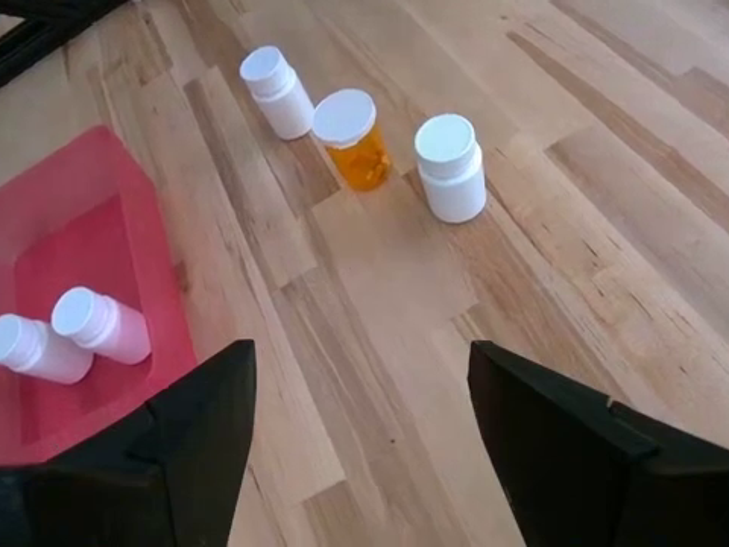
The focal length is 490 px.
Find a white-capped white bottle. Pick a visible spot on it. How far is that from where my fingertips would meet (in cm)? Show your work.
Where the fingertips would meet: pixel (371, 357), depth ≈ 10.9 cm
White-capped white bottle: pixel (26, 347), depth ≈ 35.1 cm
Ahead = object depth − fingertip depth = 35.1 − 10.9 = 24.2 cm
Right of the fingertips ≈ -22.4 cm
Down from the fingertips ≈ 3.4 cm
Distance = √(ahead² + right² + down²) = √(24.2² + (-22.4)² + 3.4²) = 33.2 cm
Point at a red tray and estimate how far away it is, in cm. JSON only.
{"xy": [63, 233], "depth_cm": 48.7}
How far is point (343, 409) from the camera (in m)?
0.319
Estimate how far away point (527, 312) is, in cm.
30.4
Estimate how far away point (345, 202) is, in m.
0.386
